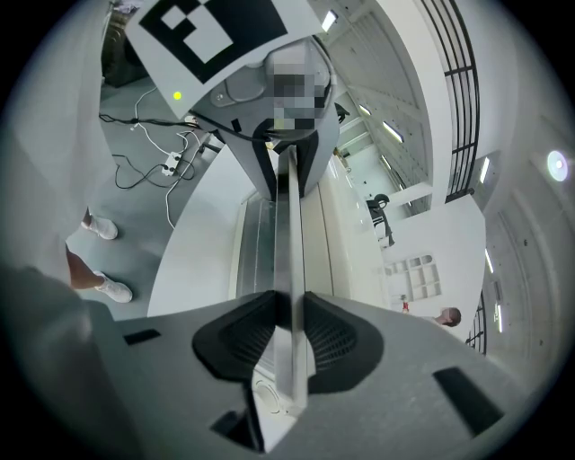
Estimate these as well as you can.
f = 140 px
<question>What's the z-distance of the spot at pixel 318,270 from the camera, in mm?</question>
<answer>About 129 mm.</answer>
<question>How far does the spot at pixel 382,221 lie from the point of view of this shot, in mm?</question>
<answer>About 2354 mm.</answer>
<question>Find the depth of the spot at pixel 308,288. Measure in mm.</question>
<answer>About 125 mm.</answer>
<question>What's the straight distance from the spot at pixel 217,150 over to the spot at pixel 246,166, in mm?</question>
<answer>About 1351 mm.</answer>
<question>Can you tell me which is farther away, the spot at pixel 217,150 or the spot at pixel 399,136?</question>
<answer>The spot at pixel 399,136.</answer>
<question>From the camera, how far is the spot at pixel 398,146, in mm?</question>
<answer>About 3421 mm.</answer>
